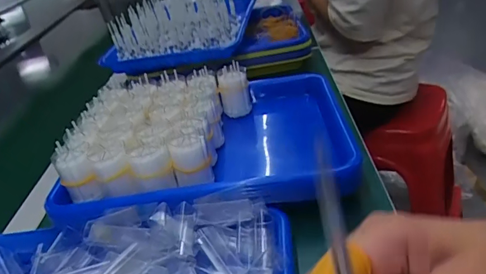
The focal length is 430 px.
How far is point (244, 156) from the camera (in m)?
0.47
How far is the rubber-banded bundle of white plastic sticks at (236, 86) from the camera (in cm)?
60.1
